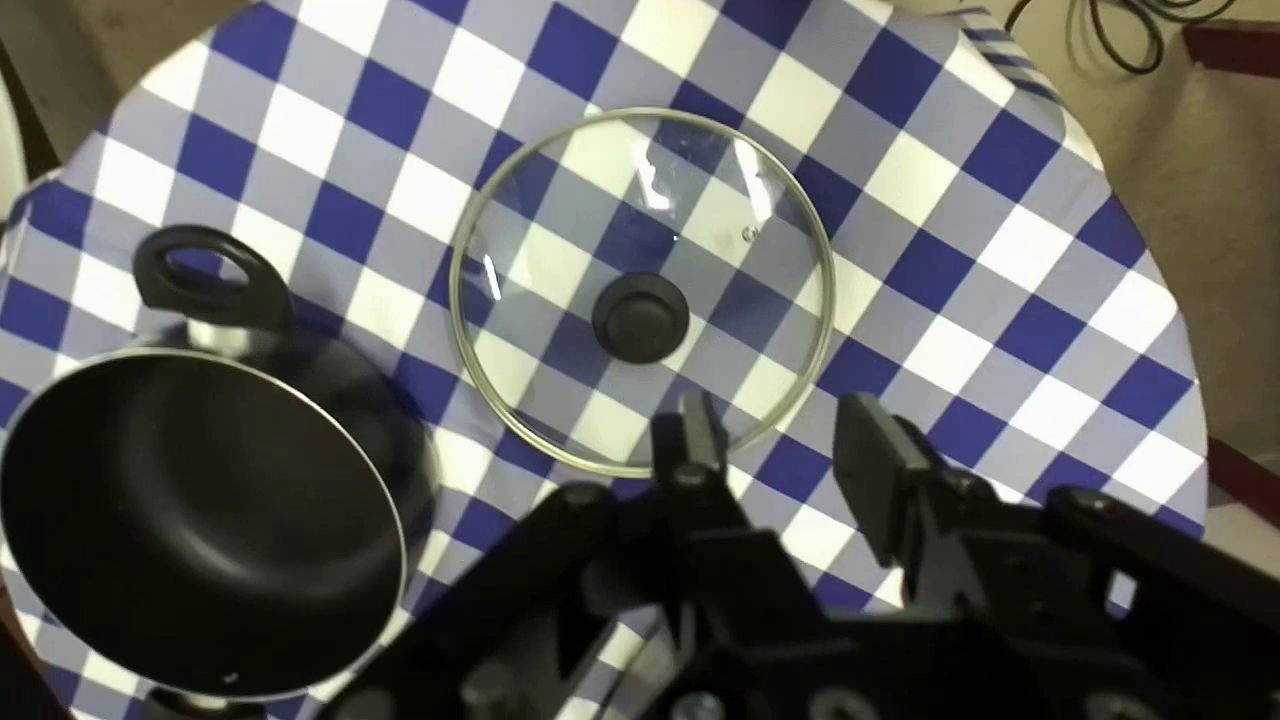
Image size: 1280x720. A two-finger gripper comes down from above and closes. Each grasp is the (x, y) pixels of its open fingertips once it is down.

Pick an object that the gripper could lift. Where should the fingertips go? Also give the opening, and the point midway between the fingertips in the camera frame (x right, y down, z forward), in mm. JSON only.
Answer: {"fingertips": [[580, 297], [703, 330]], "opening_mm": 82, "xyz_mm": [0, -32, 472]}

